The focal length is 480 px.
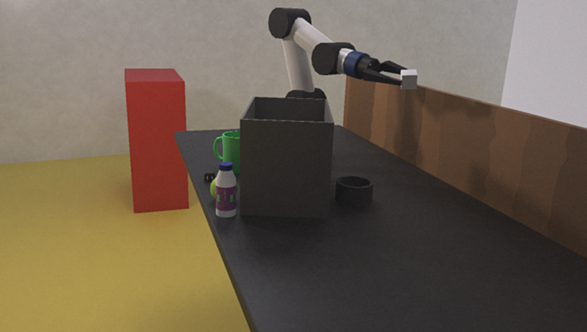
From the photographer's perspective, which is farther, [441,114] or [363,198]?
[441,114]

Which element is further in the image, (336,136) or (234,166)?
(336,136)

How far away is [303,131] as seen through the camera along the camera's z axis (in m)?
1.030

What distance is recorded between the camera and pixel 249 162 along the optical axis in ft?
3.455

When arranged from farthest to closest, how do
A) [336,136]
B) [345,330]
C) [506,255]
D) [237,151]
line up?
[336,136] > [237,151] > [506,255] > [345,330]

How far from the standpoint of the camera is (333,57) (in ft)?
4.481

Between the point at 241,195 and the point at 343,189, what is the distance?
0.824 feet

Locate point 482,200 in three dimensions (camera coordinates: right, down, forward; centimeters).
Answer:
(49.1, 9.1, 125.7)

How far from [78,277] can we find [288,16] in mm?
1618

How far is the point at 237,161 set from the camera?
1358mm

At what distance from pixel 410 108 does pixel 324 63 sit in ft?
1.123

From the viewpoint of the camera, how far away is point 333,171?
4.646 feet

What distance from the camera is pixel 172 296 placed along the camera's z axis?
2155mm

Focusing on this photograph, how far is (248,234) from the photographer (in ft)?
3.274

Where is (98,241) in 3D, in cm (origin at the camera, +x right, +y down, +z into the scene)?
(-106.5, 41.0, 264.1)

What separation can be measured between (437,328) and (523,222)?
534mm

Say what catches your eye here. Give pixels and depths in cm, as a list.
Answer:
- bottle (226, 191): 105.7 cm
- cube (409, 79): 122.9 cm

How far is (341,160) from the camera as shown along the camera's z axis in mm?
1535
